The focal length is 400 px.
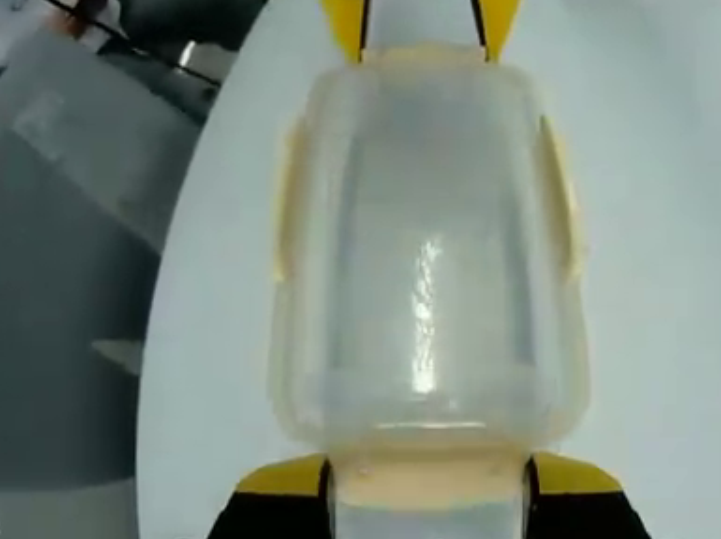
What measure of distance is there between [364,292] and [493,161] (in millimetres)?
88

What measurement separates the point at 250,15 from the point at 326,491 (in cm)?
116.7

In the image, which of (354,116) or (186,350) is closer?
(354,116)

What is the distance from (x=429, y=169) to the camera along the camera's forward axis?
0.18 metres

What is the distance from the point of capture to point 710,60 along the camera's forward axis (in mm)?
247

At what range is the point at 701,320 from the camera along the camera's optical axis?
7.01 inches

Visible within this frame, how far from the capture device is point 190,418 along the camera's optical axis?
22.5 cm

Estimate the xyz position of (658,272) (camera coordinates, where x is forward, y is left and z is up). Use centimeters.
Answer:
(19.6, -18.3, -0.2)

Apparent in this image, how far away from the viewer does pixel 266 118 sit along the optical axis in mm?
297

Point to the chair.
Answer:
[27,315]

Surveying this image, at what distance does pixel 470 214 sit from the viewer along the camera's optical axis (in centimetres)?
17.3

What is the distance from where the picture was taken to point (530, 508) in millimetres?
73

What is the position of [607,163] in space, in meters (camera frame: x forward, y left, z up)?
(0.228, -0.168, 0.075)

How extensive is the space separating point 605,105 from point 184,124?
0.38 metres

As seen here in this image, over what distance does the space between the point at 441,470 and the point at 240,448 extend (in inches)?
5.95

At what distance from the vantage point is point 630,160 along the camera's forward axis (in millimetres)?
226

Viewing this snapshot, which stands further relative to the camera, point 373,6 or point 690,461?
point 373,6
